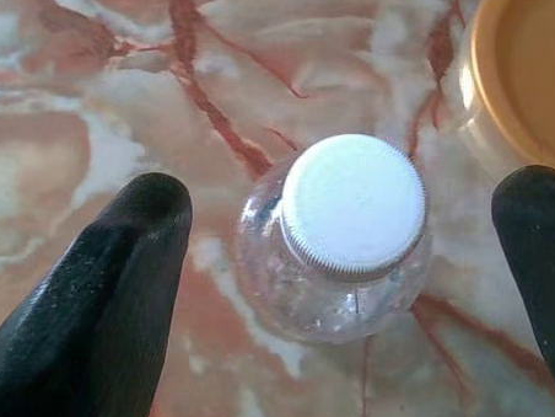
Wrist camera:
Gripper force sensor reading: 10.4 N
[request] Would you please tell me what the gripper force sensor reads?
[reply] The gripper force sensor reads 10.4 N.
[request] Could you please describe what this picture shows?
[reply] A clear plastic bottle with a white screw cap stands on a marble-patterned surface between two black gripper fingers, with part of an orange-gold lidded container at the top right.
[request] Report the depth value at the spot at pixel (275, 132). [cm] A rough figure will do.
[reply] 25
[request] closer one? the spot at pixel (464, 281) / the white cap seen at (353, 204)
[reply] white cap seen at (353, 204)
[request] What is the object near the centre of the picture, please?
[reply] A clear plastic bottle with a cap
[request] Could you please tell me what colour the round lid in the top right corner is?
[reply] Orange-gold
